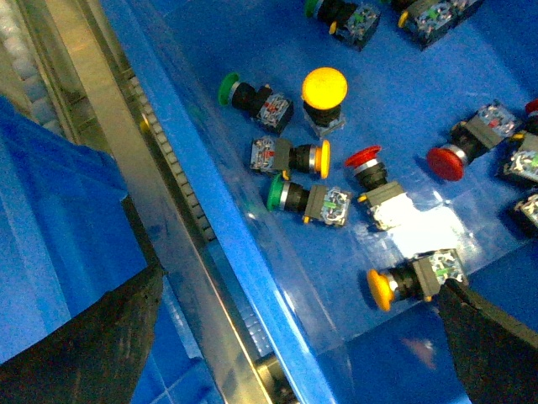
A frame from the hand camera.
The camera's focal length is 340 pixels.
[request] Quick one: in the image, is the yellow cap at x=325, y=84 right of the red-capped button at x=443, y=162 or left of it?
[reply] Left
[request] In image coordinates, must the red-capped button move up or down to reach the yellow cap at x=325, y=84?
[reply] Up
